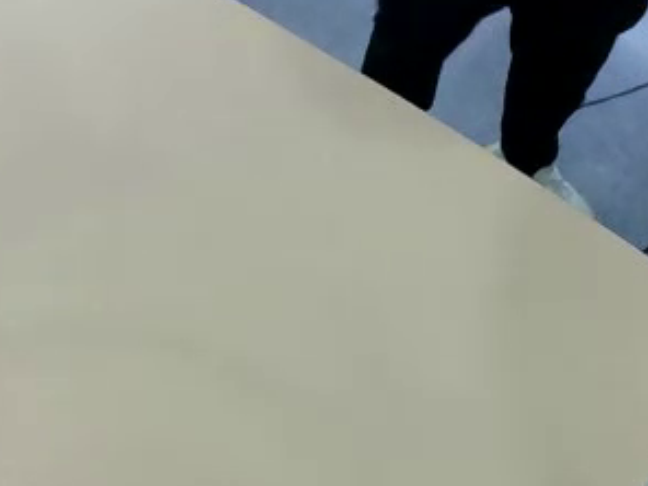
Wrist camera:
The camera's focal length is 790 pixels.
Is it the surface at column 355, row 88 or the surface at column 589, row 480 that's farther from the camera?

My answer is the surface at column 355, row 88.

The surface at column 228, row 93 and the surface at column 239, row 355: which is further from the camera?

The surface at column 228, row 93, I'd say.

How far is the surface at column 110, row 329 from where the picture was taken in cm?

I'd say 70.2 cm.

